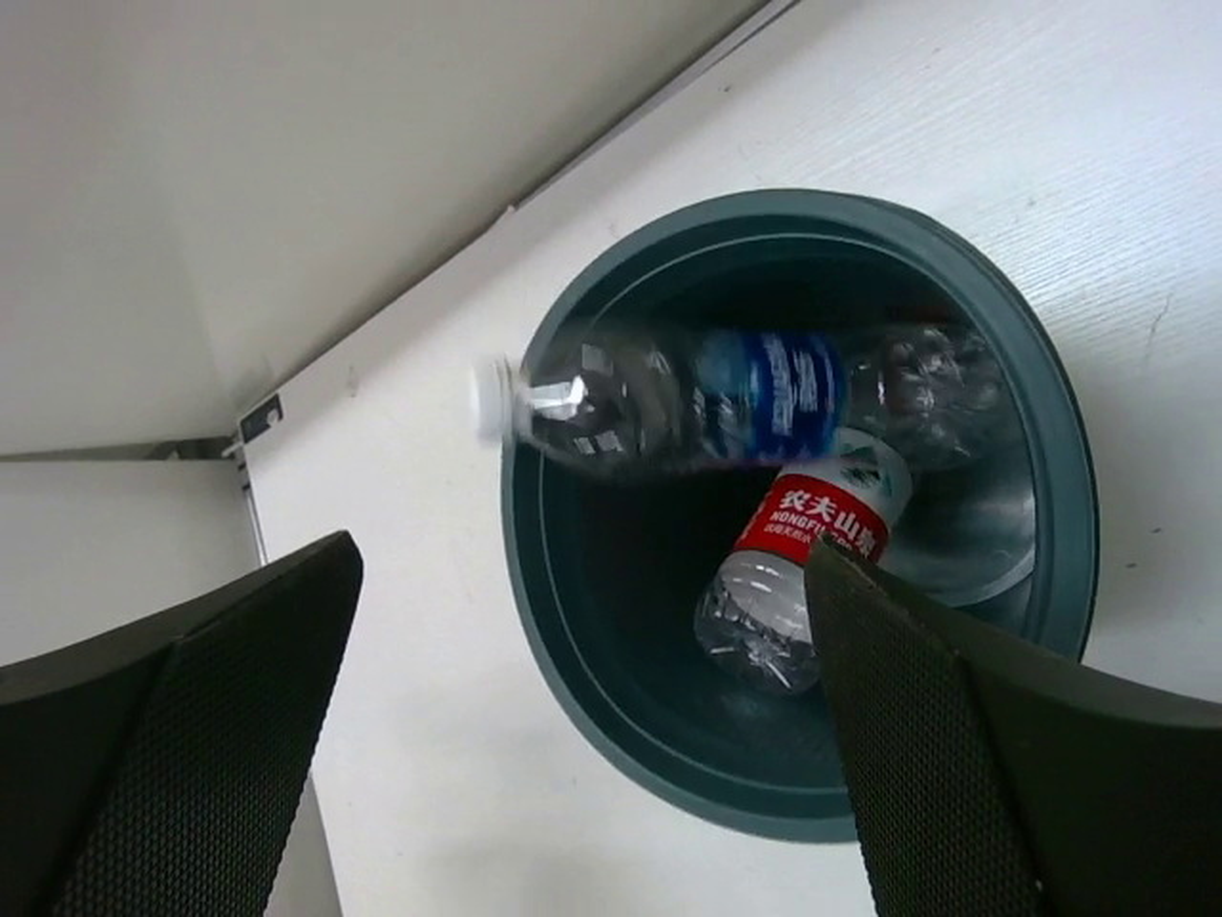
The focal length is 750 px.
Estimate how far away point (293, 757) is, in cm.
12.4
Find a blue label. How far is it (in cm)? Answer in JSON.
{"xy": [770, 386], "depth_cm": 31.2}
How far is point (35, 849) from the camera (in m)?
0.07
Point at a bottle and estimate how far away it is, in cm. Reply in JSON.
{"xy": [621, 402], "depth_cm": 29.8}
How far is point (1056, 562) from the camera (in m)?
0.21
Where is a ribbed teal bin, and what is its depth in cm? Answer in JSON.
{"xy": [613, 564], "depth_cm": 36.3}
